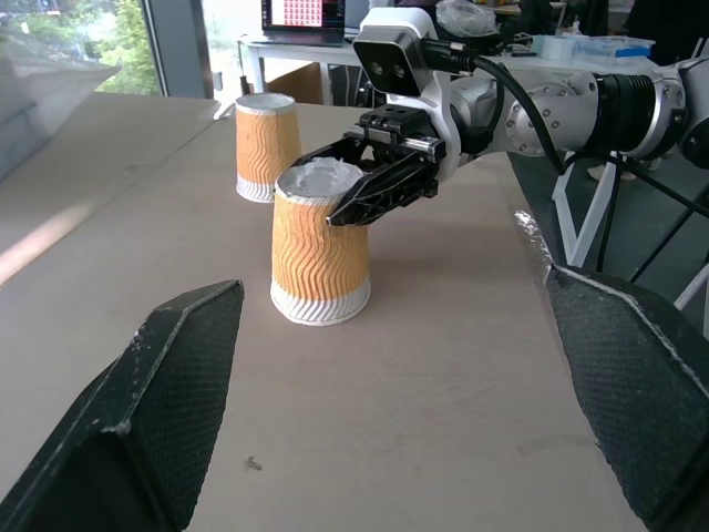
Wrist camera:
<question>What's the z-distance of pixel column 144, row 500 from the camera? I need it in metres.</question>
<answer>0.061 metres from the camera.</answer>
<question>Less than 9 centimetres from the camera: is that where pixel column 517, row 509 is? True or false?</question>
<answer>False.</answer>
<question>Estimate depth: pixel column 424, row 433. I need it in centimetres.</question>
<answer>The depth is 23.0 centimetres.</answer>
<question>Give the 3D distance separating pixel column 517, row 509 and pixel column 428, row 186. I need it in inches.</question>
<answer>I get 7.4 inches.</answer>
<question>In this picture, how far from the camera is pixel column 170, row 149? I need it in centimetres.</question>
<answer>52.6 centimetres.</answer>
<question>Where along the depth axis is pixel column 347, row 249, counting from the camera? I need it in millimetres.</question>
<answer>I'd estimate 274 millimetres.</answer>
